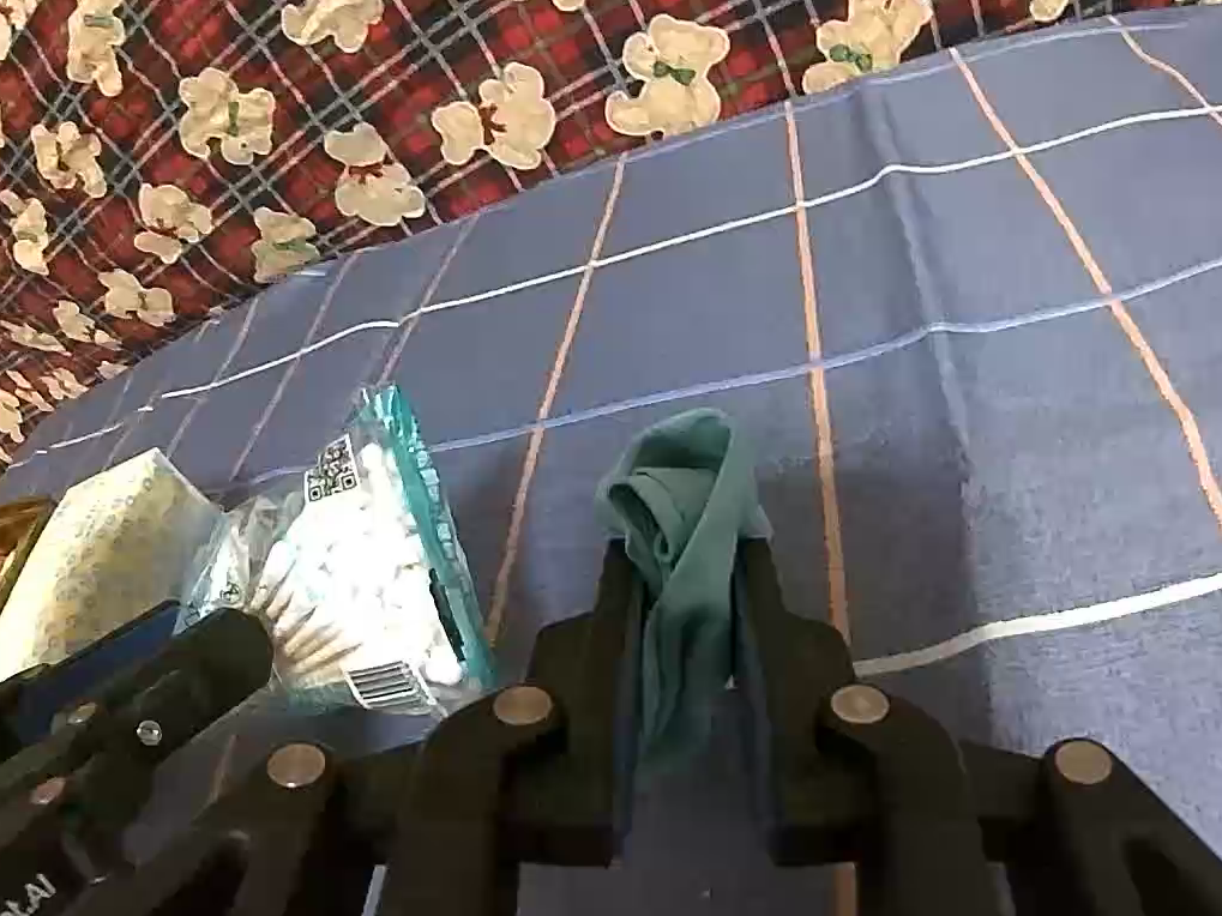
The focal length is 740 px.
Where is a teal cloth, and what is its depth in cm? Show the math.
Pixel: (680, 495)
Edge pixels: (667, 419), (715, 702)
Apparent size = √((715 − 667)² + (702 − 419)²) = 287 px
Physical size ≈ 4.4 cm
Depth = focal length × physical size ÷ apparent size = 740 × 4.4 ÷ 287 = 11.3 cm
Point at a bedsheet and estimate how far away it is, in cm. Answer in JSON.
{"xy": [1173, 381], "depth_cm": 15.0}
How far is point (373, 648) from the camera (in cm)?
13.0
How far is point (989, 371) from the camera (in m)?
0.18
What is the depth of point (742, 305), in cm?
24.0
